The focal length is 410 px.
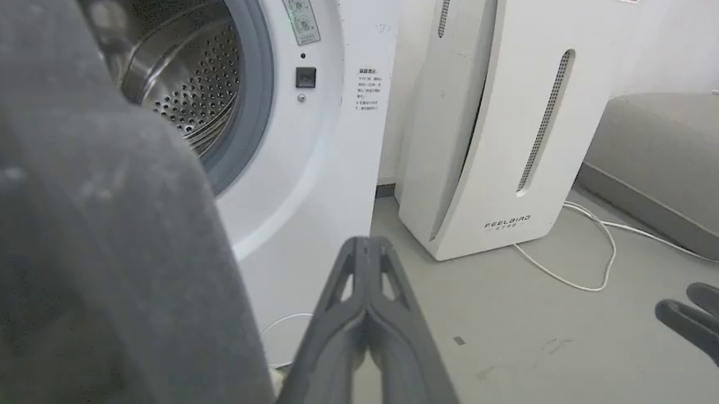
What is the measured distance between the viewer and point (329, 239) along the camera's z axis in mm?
541

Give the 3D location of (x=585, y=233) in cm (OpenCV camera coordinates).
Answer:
(65.4, 9.1, 113.1)

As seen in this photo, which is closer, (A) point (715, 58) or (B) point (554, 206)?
(B) point (554, 206)

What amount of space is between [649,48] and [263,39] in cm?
133.9

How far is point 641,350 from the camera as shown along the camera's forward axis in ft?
2.529

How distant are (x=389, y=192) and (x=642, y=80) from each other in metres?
0.930

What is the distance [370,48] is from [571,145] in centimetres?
63.8

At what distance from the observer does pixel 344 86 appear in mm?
447

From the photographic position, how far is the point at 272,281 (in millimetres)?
540

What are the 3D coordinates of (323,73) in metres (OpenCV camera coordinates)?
(-0.040, -0.139, 0.443)

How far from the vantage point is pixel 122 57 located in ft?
2.228

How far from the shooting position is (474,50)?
75.8cm

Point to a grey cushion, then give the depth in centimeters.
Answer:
(716, 168), 94.9 centimeters

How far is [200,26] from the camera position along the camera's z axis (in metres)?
0.676

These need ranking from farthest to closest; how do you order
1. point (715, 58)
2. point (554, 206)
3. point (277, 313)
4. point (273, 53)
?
1. point (715, 58)
2. point (554, 206)
3. point (277, 313)
4. point (273, 53)

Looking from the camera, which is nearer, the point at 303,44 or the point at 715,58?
the point at 303,44

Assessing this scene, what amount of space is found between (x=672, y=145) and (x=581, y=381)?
0.713 meters

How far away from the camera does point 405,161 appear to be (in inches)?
45.41
